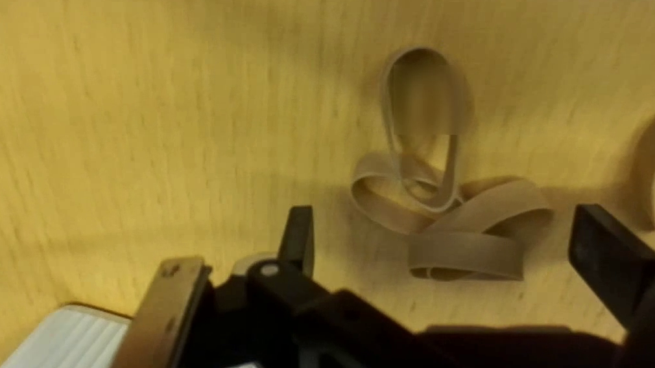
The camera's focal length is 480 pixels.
Input: Which of the worktop at (172, 102) and point (586, 93) is at the greater distance from the camera? Answer in a sentence.
Output: Comparing point (586, 93) and the worktop at (172, 102), the more distant object is the worktop at (172, 102).
Input: Which is the far one, point (458, 335) or point (493, 11)? Answer in a sentence.
Output: Checking point (458, 335) against point (493, 11), the farther from the camera turns out to be point (493, 11).
Input: How much farther off is point (316, 205) than point (467, 101)? Answer in a sentence.
Output: Taking point (467, 101) as the reference, point (316, 205) is farther away by 3.6 centimetres.
Input: How far is it from the worktop at (172, 102) over to point (499, 186)? Answer in a sentence.
Output: The direct distance between the worktop at (172, 102) and point (499, 186) works out to 12.4 centimetres.
Input: For this image, determine the depth of point (499, 186). Answer in a sentence.
Output: The camera depth at point (499, 186) is 16.9 centimetres.
Input: Tell me the distance from the viewpoint to point (643, 272). Answer in a sentence.
Output: Measured from the camera, point (643, 272) is 11.7 centimetres away.
